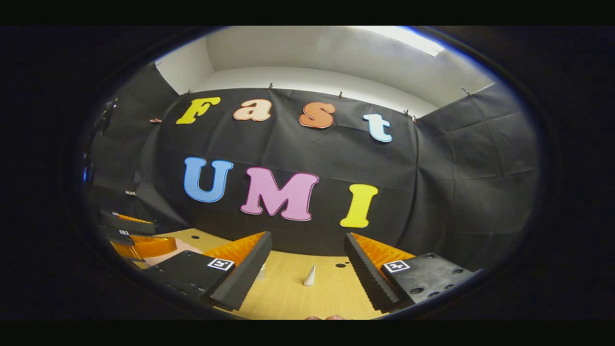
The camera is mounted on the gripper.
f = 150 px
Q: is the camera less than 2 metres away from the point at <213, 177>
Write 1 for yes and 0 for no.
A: 1
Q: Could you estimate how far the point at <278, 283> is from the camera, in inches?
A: 19.0
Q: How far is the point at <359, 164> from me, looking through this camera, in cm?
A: 77.0
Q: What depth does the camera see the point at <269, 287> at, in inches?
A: 17.3
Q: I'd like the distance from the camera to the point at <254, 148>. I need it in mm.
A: 769
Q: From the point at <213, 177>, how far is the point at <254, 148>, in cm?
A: 34.0
